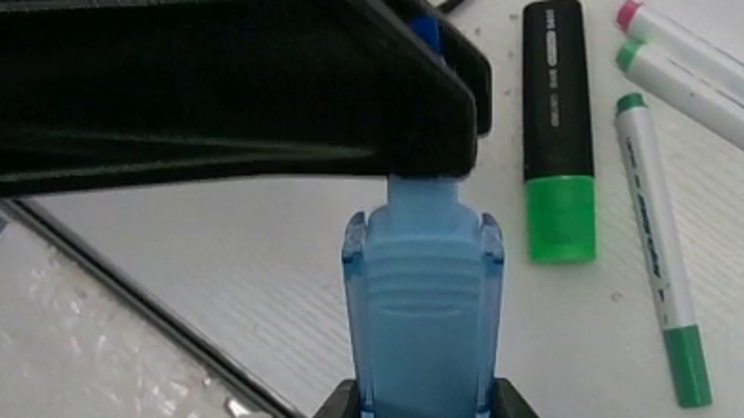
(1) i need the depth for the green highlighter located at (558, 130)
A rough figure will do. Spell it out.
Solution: Twenty-nine centimetres
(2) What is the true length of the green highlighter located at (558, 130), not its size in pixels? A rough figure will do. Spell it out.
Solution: Ten centimetres
